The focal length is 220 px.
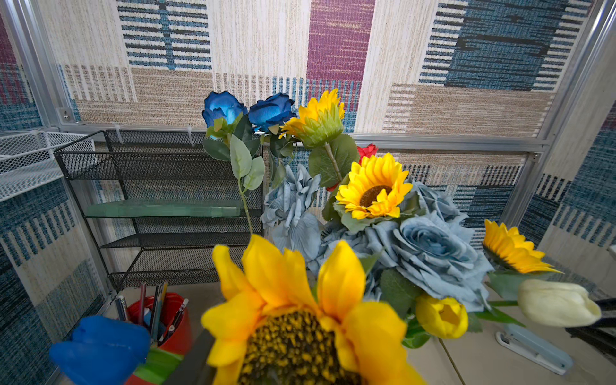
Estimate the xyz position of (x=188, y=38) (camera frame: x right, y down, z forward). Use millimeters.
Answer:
(-214, -273, 421)

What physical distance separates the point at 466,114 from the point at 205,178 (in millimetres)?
689

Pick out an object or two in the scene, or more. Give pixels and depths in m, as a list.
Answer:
- big sunflower (294, 337): 0.066 m

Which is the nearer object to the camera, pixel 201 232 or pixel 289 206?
pixel 289 206

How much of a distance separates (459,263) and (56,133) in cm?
63.3

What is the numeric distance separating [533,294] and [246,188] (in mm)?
298

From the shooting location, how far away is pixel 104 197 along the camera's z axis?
52.3 cm

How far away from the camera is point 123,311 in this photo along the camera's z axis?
33.7 centimetres

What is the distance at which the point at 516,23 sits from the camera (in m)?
0.49

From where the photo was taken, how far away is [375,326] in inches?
2.46

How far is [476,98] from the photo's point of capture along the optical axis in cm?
55.2

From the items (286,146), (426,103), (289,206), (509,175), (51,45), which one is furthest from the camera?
(509,175)

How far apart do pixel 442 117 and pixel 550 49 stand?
11.13 inches

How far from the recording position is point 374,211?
0.18m

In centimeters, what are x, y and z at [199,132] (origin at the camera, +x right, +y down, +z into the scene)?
(-21.1, -11.0, 46.2)

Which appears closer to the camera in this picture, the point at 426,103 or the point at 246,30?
the point at 246,30

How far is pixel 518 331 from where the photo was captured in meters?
0.46

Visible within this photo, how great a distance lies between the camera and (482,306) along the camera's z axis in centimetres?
16.8
